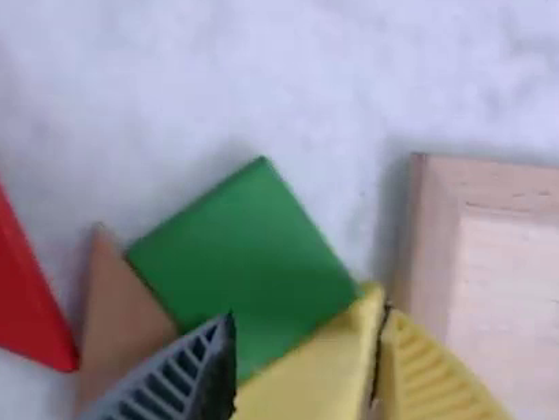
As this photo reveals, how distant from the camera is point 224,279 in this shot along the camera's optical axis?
0.124 metres

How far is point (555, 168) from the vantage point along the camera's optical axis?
13.2 cm

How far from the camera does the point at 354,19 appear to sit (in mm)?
131

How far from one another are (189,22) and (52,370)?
0.077 metres

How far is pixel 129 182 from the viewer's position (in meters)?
0.127

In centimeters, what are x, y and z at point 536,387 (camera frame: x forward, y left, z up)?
(14.5, -6.0, -4.2)

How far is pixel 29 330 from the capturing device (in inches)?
4.68

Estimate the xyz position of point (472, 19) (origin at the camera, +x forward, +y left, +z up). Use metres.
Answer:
(0.135, -0.042, 0.041)

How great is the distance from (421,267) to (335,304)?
0.065 ft

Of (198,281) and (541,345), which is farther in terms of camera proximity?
(541,345)

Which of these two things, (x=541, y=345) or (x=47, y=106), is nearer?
(x=47, y=106)

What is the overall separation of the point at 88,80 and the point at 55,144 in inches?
0.57

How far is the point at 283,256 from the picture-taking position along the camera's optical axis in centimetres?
12.5

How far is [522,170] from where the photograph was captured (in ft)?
0.428

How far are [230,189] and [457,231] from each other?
48 millimetres

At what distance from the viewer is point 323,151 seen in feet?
0.436

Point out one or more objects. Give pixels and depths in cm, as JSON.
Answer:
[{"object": "green square", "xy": [246, 259], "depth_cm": 12.4}]
